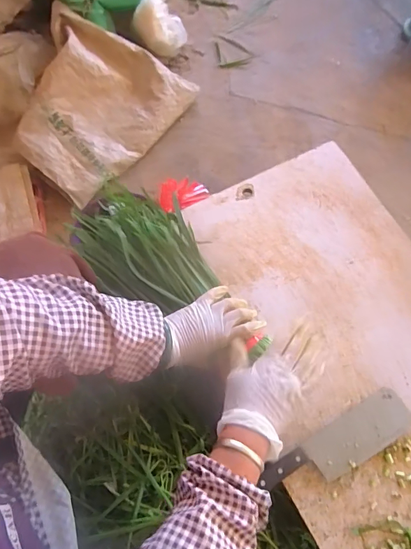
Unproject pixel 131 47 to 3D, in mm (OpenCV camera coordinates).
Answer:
(-215, -599, 1270)

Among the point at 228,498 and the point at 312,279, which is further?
the point at 312,279

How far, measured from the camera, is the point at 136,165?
1.20 m

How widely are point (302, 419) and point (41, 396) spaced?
0.55m

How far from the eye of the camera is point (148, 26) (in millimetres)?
1312

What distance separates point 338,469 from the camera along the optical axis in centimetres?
53.9

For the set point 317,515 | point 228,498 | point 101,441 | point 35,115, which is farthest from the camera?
point 35,115

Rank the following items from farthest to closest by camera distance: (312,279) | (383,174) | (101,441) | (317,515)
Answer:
(383,174)
(312,279)
(101,441)
(317,515)

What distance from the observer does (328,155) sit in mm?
824

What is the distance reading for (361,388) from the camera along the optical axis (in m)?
0.60

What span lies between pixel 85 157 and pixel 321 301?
0.77 metres

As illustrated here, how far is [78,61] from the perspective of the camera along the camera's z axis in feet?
3.83

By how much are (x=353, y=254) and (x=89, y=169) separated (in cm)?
73.9

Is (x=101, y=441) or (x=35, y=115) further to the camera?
(x=35, y=115)

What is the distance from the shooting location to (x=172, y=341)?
0.52 metres

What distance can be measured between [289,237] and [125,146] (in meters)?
0.64

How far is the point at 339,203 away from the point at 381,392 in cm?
35.0

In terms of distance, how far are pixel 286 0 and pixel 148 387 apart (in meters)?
1.48

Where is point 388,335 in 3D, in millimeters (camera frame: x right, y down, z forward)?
(299, 115, 650)

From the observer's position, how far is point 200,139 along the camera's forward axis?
1290 mm

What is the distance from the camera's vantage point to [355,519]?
51.4cm

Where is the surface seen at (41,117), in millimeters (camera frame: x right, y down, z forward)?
(-434, -378, 1131)
